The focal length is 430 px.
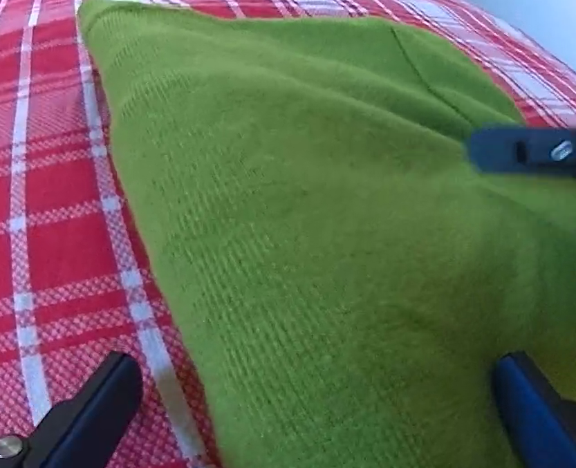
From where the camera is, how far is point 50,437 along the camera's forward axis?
71 millimetres

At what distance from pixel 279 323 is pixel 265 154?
2.06 inches

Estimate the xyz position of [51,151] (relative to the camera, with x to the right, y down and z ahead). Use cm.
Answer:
(-11.2, -3.9, 17.4)

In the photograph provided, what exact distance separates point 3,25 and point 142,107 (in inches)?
10.54

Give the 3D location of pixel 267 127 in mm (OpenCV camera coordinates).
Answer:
(-7, -33, 129)

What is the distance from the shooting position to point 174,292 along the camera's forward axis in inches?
4.32

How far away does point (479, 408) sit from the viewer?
9.2 cm

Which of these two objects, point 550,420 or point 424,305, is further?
point 424,305

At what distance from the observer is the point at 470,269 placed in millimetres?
119

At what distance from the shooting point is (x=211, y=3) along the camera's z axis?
1.038ft

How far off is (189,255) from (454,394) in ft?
0.248

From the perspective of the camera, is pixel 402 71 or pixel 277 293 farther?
pixel 402 71

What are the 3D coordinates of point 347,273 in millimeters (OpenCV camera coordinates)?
(15, 10, 105)

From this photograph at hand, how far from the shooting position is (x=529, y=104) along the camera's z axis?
313 millimetres

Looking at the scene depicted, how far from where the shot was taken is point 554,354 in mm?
110

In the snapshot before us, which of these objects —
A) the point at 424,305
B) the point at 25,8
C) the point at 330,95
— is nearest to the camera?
the point at 424,305

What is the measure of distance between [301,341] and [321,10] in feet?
1.122

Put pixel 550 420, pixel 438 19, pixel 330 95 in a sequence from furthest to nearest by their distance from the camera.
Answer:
1. pixel 438 19
2. pixel 330 95
3. pixel 550 420

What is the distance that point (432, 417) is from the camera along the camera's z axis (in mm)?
85

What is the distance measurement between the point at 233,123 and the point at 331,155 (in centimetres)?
3.3

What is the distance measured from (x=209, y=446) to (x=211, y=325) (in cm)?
3.8

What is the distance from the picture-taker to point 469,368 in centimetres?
9.8
